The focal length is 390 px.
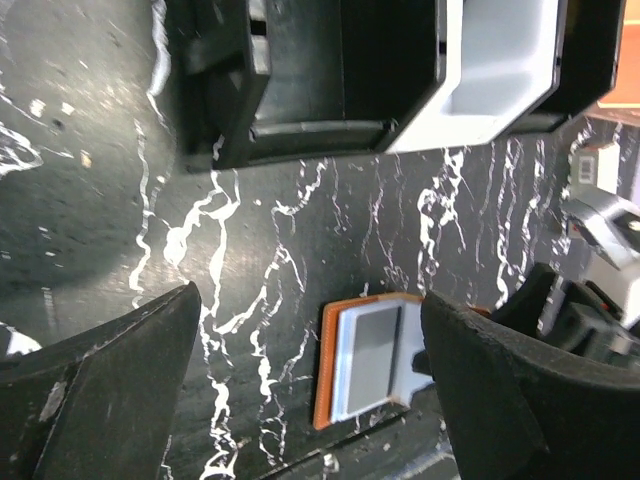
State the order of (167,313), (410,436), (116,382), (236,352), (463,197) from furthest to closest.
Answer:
(410,436), (463,197), (236,352), (167,313), (116,382)

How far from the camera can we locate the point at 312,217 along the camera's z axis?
277 mm

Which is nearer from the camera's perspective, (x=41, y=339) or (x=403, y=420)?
(x=41, y=339)

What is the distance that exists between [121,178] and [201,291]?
0.260 feet

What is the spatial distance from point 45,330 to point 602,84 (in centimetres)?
46.8

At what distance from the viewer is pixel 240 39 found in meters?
0.156

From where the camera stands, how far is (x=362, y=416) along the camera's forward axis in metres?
0.347

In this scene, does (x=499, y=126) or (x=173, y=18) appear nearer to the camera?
(x=173, y=18)

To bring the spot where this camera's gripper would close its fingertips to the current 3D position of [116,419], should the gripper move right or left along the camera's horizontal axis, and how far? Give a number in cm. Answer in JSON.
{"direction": "left", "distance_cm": 4.2}

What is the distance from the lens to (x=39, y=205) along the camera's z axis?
18.4 cm

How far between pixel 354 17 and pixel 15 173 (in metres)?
0.212

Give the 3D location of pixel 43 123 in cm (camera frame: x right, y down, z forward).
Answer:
(-12.4, -5.5, 17.9)

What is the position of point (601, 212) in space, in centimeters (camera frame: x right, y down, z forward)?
(16.0, -1.7, 21.5)

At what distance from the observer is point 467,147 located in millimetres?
366

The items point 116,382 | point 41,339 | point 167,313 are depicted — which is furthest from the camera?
point 41,339

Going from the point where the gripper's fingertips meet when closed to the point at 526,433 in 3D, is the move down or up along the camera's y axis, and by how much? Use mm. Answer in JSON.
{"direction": "down", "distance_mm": 17}

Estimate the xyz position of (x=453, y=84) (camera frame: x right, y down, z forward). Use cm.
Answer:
(8.0, -9.0, 22.2)

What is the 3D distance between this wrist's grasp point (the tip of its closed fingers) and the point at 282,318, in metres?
0.135

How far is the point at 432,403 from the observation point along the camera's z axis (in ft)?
1.358

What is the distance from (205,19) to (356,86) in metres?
0.103

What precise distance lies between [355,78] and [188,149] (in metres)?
0.121

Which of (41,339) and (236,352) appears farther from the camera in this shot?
(236,352)

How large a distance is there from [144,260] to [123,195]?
37mm

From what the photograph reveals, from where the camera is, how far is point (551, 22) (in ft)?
0.877

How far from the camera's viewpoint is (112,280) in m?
0.208

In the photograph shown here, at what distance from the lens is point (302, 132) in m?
0.206

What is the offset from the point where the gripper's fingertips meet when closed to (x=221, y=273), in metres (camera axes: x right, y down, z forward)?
(-0.055, 0.000, 0.095)
